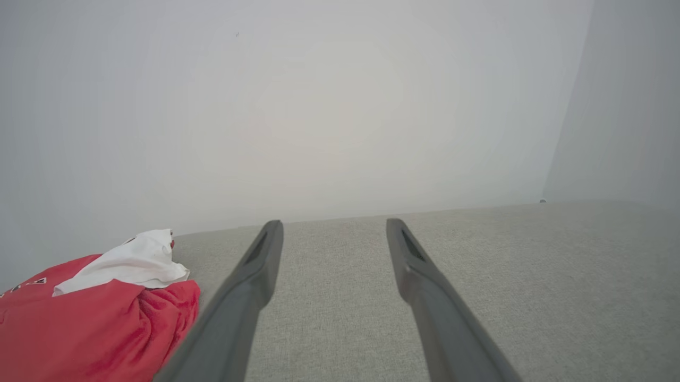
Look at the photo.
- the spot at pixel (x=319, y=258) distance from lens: 36.4 centimetres
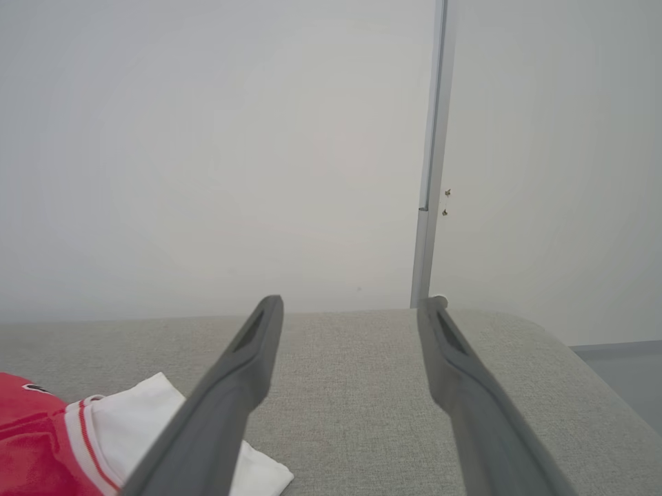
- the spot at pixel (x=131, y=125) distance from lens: 50.6 centimetres
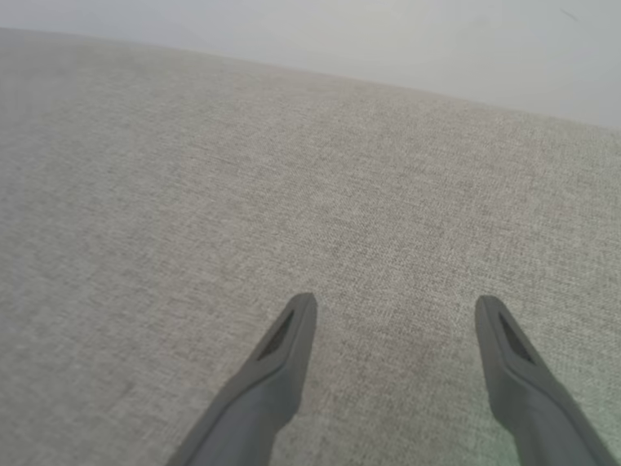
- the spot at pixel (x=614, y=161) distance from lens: 18.2 centimetres
